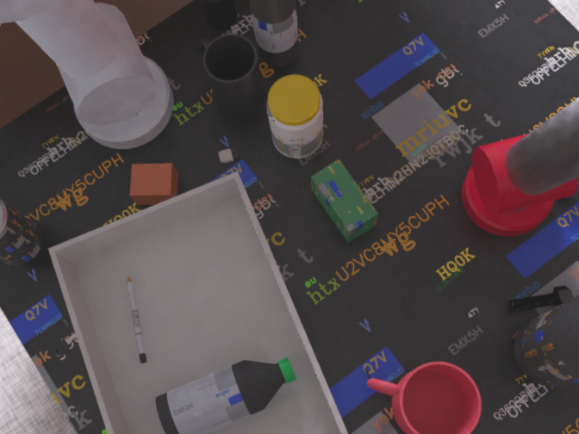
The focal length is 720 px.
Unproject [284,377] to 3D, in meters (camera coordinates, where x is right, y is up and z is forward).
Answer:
(-0.006, -0.195, 0.874)

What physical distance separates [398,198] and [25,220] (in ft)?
1.633

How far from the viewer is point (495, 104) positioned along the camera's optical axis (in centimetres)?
101.3

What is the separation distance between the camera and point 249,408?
33.84 inches

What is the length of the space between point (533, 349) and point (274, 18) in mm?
513

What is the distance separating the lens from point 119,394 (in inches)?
36.32

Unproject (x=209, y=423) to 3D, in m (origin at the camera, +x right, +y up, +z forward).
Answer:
(-0.095, -0.245, 0.854)

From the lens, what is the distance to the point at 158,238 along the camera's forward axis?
3.213 feet

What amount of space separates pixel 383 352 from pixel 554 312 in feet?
0.745

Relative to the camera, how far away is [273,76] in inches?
41.06

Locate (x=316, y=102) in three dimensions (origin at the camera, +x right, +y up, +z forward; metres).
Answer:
(0.034, 0.141, 0.892)

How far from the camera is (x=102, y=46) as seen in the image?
0.834 meters

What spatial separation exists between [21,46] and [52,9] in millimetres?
463

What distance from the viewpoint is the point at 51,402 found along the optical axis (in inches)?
68.45

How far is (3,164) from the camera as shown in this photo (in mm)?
1026

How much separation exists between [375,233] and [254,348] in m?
0.221

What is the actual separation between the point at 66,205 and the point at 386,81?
48.5cm

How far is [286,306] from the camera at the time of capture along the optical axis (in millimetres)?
944
